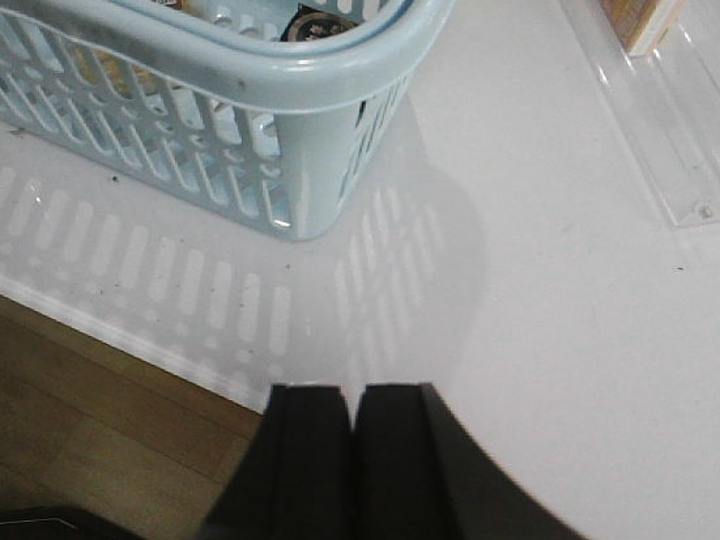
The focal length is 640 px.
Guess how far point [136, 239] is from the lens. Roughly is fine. 0.39 m.
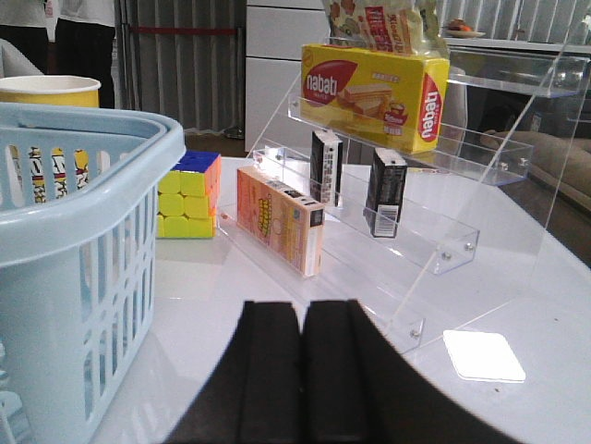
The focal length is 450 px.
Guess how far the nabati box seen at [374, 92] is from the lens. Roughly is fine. 0.48 m.
